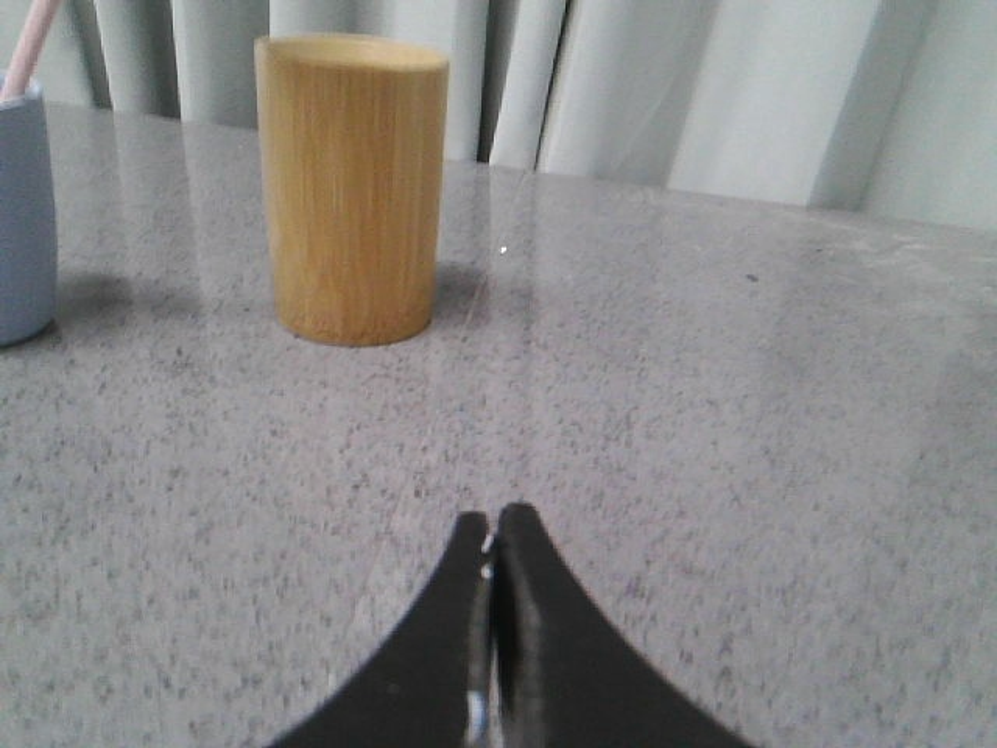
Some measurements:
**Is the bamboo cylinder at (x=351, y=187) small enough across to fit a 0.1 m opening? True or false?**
true

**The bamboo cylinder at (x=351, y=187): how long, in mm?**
Probably 146 mm.

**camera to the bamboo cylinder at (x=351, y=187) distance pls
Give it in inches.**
Close to 12.7 in.

